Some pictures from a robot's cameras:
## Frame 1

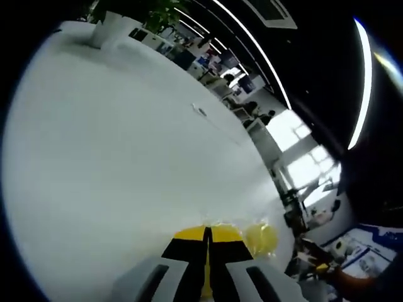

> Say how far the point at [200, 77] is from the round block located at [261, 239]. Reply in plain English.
I get 350.5 cm.
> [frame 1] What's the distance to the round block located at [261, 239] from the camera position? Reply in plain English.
Maybe 21.6 cm.
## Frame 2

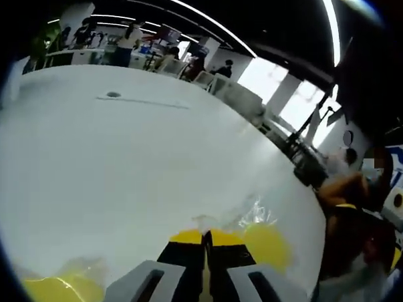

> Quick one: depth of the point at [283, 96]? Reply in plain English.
381.3 cm, roughly.
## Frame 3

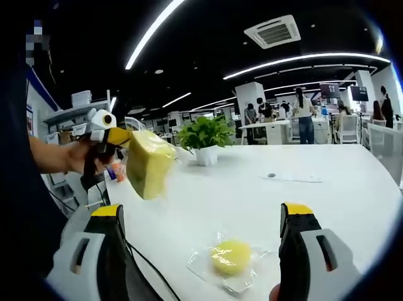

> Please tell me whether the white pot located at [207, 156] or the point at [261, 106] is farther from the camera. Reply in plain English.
The point at [261, 106] is the farther one.
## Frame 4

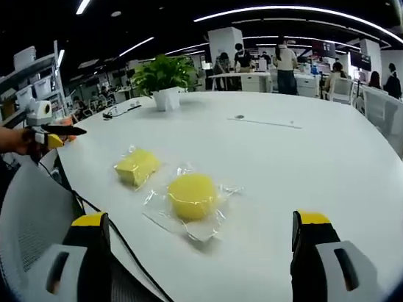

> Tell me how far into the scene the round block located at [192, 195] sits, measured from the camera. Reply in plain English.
It's roughly 23.2 cm from the lens.
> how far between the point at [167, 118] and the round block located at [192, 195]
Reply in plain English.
Just about 58.0 cm.
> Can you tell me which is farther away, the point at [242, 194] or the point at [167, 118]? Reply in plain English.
Probably the point at [167, 118].
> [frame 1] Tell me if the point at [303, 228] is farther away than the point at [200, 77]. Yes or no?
No.
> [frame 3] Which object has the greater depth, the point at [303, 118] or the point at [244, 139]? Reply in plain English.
The point at [244, 139], it's more distant.
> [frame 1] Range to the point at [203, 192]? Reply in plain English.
Depth: 22.4 cm.
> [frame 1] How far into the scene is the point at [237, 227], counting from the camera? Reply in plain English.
24.0 cm from the camera.
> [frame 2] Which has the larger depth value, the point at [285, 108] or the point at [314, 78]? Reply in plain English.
The point at [285, 108], it's more distant.
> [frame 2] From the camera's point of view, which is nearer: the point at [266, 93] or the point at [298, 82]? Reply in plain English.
The point at [298, 82].
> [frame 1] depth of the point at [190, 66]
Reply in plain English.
Looks like 224.6 cm.
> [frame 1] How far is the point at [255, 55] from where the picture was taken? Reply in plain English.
It's roughly 349.5 cm from the lens.
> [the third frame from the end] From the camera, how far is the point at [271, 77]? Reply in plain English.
Approximately 399.4 cm.
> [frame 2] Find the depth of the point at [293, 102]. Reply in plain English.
The camera is 361.2 cm from the point at [293, 102].
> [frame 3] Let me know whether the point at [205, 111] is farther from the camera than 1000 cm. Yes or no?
No.
